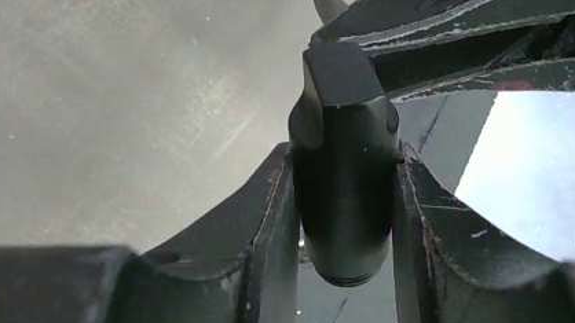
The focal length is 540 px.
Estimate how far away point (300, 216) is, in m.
0.137
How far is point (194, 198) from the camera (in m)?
0.317
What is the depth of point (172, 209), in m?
0.308
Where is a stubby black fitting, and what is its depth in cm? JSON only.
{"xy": [344, 120], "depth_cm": 11.2}
